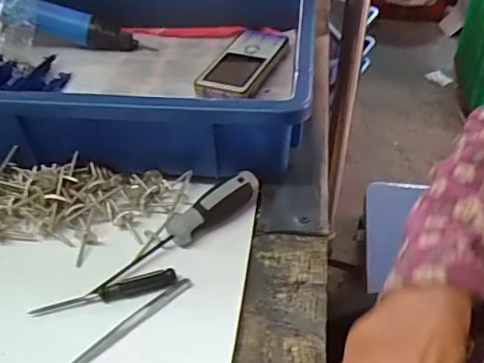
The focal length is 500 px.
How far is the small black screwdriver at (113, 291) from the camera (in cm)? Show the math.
Edges: (27, 314), (178, 276)
True size parallel to the image plane ≈ 10.0 cm
Size in pixels = √((178 - 27)² + (314 - 276)²) = 156 px
Depth = focal length · true size / size in pixels = 500 · 10.0 / 156 = 32.1 cm
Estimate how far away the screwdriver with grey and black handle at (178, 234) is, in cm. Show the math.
Edges: (88, 293), (256, 177)
True size parallel to the image plane ≈ 14.4 cm
Size in pixels = √((256 - 88)² + (293 - 177)²) = 204 px
Depth = focal length · true size / size in pixels = 500 · 14.4 / 204 = 35.3 cm
